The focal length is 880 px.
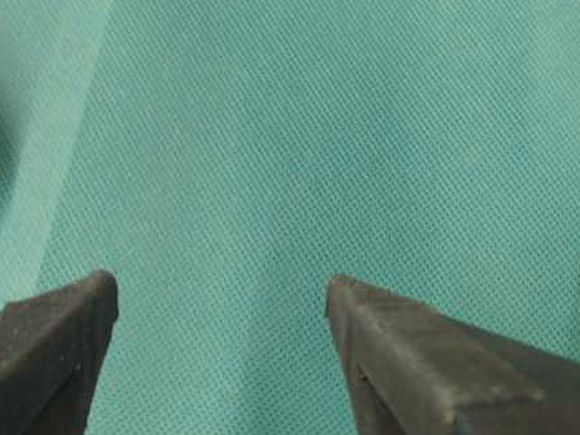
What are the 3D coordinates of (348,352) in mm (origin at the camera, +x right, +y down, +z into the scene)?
(9, 22, 142)

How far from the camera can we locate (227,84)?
0.762ft

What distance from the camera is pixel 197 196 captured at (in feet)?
0.731

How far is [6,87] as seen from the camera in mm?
226

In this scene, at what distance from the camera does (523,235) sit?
22.8 centimetres

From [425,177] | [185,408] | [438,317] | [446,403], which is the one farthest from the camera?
[425,177]

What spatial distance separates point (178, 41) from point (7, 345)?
0.143 m

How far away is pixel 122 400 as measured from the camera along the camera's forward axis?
20.6cm

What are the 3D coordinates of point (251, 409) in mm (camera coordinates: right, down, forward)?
(-9, 46, 209)

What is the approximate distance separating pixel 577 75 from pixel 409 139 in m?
0.050

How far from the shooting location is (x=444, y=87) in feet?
0.781

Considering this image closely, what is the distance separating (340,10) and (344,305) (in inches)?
4.82

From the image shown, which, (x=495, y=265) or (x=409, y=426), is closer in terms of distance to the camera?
(x=409, y=426)

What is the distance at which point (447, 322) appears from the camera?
121mm

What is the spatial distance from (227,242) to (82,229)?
36 millimetres

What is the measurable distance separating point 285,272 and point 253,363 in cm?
2.4

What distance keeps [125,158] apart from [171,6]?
0.045 metres

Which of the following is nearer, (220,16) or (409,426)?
(409,426)

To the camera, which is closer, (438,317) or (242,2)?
(438,317)

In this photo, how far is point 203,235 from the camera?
0.220 metres

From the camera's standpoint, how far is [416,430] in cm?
10.7

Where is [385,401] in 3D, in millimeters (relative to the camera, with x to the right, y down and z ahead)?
(13, 25, 120)

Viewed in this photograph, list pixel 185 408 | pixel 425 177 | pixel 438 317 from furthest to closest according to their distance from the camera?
pixel 425 177 > pixel 185 408 > pixel 438 317
